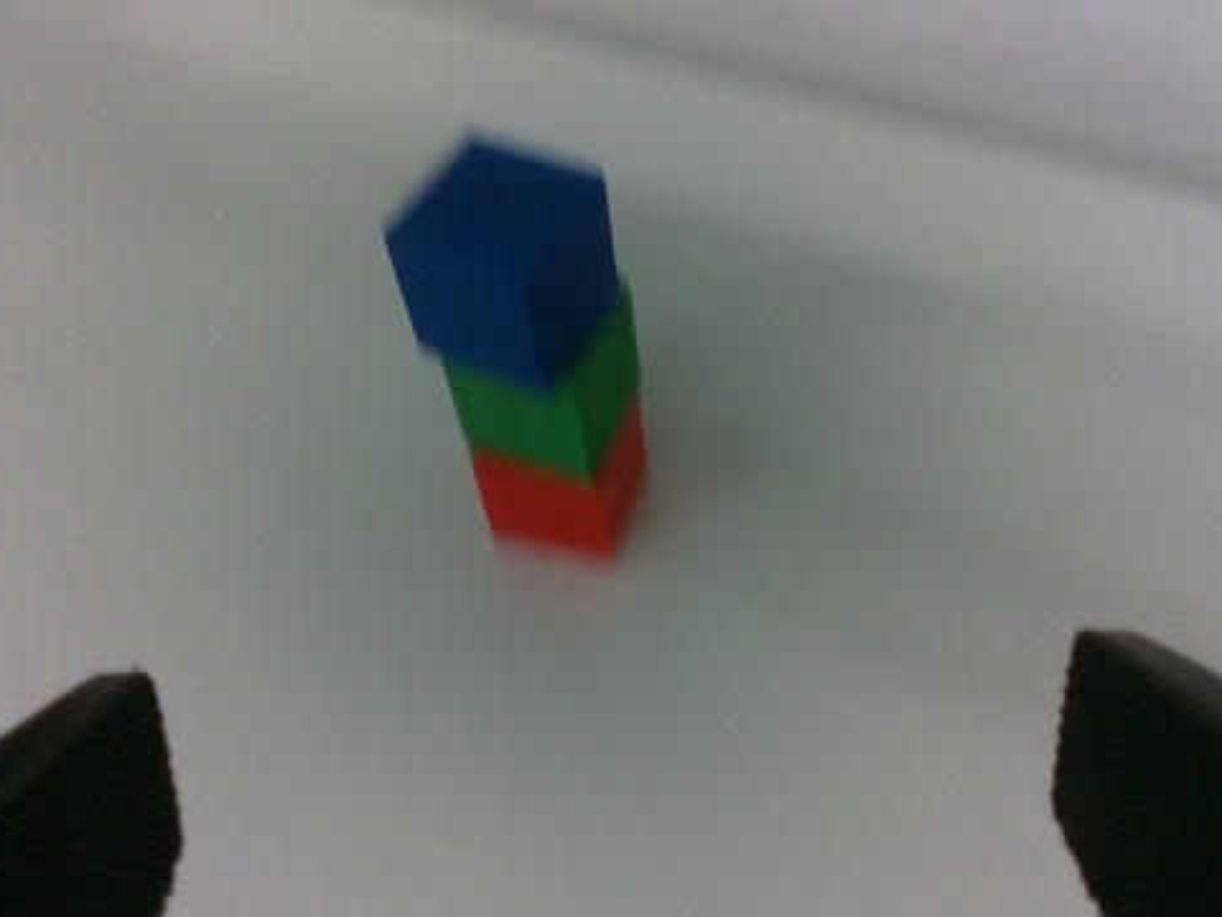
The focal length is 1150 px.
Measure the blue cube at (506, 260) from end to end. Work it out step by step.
Actual size ~ 7.6 cm
Edges: (395, 222), (614, 297)
Apparent size = sqrt((614 - 395)**2 + (297 - 222)**2) = 231 px
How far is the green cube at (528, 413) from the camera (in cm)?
40.8
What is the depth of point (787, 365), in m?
0.497
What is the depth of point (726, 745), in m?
0.393
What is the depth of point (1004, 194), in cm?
56.0
